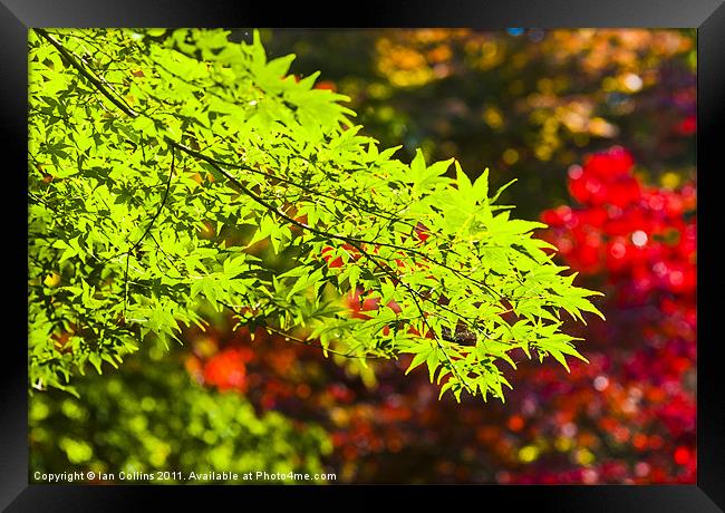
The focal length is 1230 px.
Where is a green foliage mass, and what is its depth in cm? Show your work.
Position in the image: (251, 185)
Opposite edges: (32, 149), (595, 310)
Apparent size = sqrt((595 - 32)^2 + (310 - 149)^2) = 586 px
Actual size: about 70.0 cm
Distance = focal length * actual size / apparent size = 1230 * 70.0 / 586 = 146.9 cm
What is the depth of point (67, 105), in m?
1.500
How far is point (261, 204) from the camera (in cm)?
144.7
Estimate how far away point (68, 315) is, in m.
1.605
